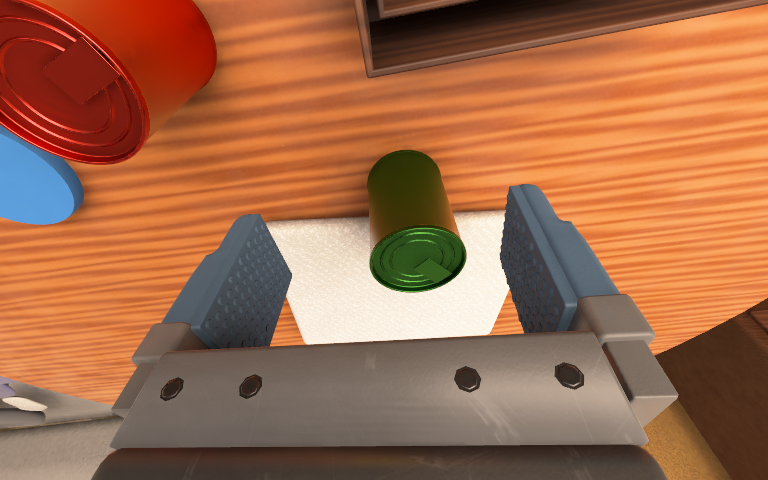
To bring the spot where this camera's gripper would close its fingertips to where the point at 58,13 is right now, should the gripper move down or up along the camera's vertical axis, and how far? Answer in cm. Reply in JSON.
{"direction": "up", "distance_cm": 7.3}

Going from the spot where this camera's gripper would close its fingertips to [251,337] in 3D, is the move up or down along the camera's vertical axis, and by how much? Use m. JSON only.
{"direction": "down", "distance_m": 0.035}

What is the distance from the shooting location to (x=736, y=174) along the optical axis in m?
0.28

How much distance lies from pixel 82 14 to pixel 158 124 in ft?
0.14

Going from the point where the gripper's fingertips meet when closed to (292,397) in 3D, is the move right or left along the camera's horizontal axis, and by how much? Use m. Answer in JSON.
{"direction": "left", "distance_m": 0.018}

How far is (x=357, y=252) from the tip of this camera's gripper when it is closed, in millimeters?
164

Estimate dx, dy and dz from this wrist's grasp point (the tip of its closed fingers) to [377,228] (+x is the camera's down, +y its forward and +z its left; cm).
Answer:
(-0.6, 6.7, 0.5)

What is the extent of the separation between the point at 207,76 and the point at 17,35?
0.09 m

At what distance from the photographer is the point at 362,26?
0.356ft

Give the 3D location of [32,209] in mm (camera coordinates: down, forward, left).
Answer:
(-24, 249, 278)

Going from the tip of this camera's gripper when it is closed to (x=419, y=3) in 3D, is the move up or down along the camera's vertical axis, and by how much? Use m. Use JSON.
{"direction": "up", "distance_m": 0.095}

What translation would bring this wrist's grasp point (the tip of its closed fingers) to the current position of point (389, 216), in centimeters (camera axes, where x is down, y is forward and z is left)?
(-1.3, 6.3, -0.3)

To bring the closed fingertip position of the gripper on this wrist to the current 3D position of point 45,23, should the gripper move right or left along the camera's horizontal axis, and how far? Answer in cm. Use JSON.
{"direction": "left", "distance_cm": 11.6}

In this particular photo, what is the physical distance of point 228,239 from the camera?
114 mm

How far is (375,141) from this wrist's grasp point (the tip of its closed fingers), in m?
0.13

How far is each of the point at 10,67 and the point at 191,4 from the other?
0.09 metres

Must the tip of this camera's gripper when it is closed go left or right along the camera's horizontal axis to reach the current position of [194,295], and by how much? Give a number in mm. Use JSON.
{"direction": "left", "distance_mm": 58}

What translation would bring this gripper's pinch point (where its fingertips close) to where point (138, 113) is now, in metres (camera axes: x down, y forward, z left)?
(-0.051, -0.002, 0.102)

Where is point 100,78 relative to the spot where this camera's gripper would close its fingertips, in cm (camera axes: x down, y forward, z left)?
(-5.9, -1.3, 10.7)

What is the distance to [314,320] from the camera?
0.37 meters
